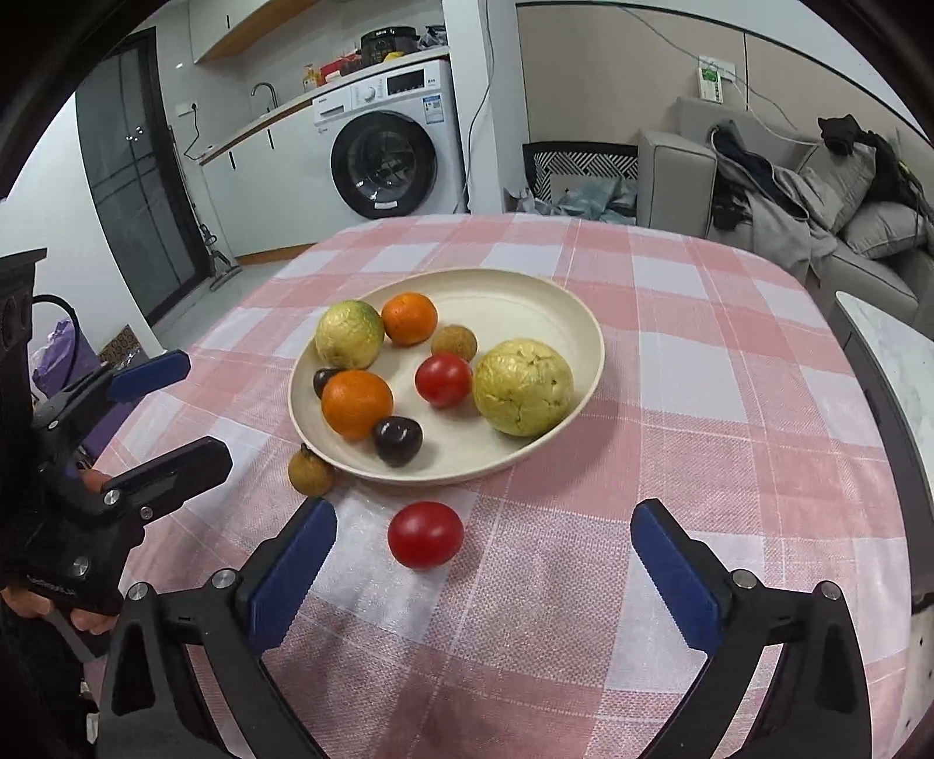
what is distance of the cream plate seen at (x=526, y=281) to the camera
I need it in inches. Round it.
Looks like 11 inches.
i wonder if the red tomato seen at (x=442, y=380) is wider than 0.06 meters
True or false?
false
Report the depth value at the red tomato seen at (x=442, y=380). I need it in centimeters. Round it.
Depth: 20 centimeters.
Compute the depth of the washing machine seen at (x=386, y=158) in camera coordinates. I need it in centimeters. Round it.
The depth is 128 centimeters.
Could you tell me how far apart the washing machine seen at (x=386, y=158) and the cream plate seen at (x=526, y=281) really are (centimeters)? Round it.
It's about 149 centimeters.
